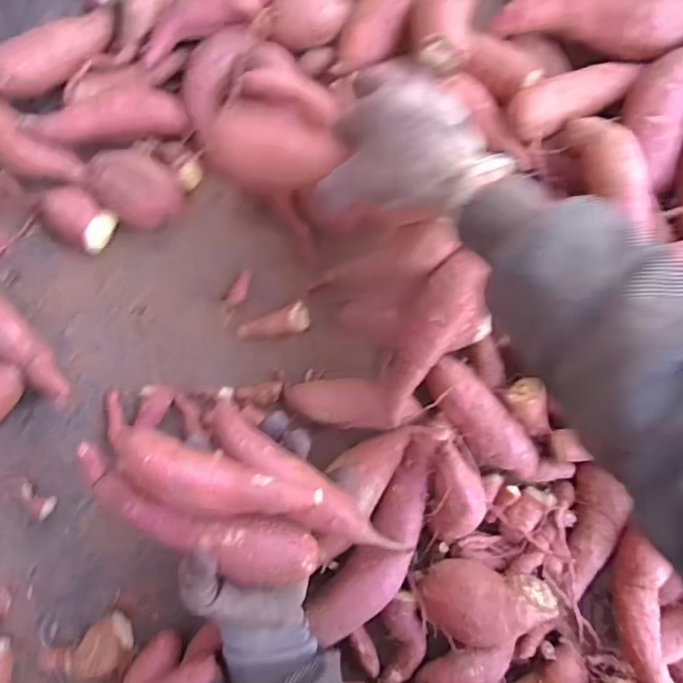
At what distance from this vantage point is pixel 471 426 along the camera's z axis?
0.497 meters

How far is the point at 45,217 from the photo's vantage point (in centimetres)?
49.4

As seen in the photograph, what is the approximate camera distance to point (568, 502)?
51.0 cm

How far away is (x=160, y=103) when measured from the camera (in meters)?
0.520

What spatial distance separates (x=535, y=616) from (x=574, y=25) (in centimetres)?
51.6

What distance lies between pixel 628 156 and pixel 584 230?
20.3 centimetres

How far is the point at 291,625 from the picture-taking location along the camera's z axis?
40.2 centimetres

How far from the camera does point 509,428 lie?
1.621ft

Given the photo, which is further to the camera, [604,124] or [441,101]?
[604,124]

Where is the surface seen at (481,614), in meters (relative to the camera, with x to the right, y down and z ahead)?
(0.109, 0.220, 0.447)

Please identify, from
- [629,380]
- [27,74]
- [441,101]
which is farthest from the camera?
[27,74]

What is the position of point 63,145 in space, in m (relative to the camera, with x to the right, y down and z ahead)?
(-0.251, -0.173, 0.485)

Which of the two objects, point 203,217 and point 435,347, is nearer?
point 435,347

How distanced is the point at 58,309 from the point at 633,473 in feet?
1.531

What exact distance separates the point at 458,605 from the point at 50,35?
0.616 meters

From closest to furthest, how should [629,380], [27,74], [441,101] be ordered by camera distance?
[629,380] → [441,101] → [27,74]

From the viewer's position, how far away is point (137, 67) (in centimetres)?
51.6

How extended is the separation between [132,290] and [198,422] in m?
0.141

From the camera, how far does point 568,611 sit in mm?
486

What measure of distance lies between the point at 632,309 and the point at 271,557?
10.38 inches

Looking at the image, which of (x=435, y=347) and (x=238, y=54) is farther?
(x=238, y=54)

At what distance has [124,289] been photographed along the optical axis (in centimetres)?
51.1

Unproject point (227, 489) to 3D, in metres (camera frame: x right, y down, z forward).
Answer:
(-0.077, 0.099, 0.357)
